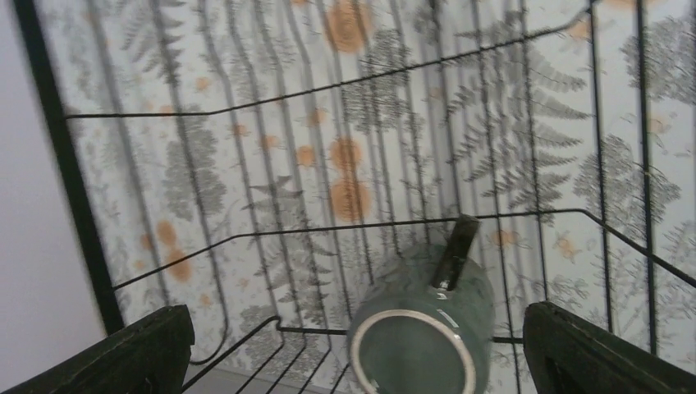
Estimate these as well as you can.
**Question:** distance camera the spot at pixel [367, 66]
**Answer:** The depth is 292mm.

**Question:** Say whether the spot at pixel [23, 167] is located less than 1000mm from the camera that shot this. (yes/no)
**Answer:** yes

**Question:** Tell me the distance between the camera and the spot at pixel [355, 359].
**Answer:** Approximately 214mm.

**Question:** Tell me how much more distant the spot at pixel [46, 195] is than the spot at pixel [393, 313].
**Answer:** By about 226mm.

**Question:** Depth of the spot at pixel [518, 56] from the viewer?
**Answer:** I'd say 250mm.

